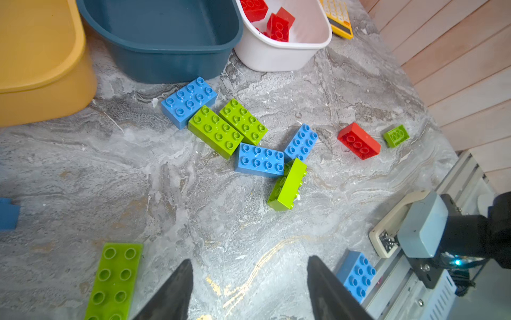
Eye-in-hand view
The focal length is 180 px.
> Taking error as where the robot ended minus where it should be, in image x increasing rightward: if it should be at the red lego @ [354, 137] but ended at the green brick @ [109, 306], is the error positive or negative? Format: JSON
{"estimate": "negative"}
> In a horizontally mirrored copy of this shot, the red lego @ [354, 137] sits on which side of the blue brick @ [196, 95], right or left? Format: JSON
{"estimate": "left"}
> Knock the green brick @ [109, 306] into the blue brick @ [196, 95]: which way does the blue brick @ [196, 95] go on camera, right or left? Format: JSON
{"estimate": "right"}
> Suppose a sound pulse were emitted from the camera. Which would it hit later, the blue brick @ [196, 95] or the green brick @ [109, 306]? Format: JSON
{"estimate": "the blue brick"}
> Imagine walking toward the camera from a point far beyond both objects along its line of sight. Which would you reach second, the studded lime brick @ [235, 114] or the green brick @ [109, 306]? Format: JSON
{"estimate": "the green brick"}
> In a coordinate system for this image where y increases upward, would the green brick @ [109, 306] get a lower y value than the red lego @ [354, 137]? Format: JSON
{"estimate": "yes"}
